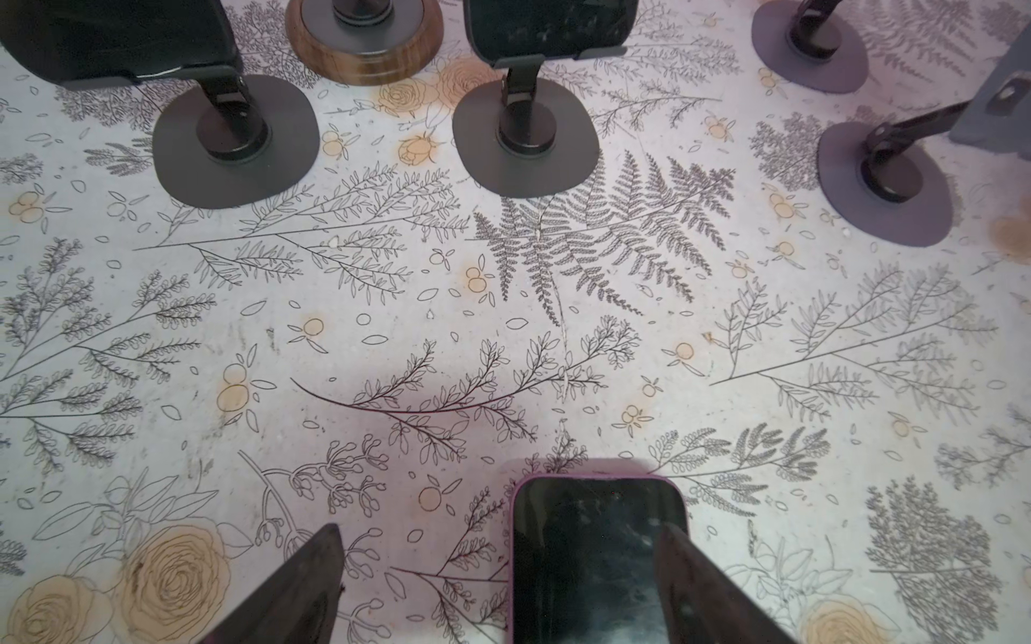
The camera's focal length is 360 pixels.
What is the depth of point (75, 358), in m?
0.156
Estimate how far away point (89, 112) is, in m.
0.194
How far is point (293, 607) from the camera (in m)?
0.070
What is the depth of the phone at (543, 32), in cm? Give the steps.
Actual size ≈ 6.9 cm
Opposite edges: (466, 32), (629, 32)
Size in pixels = 629 - 466 = 163 px
Depth = focal length · actual size / size in pixels = 360 · 6.9 / 163 = 15.2 cm
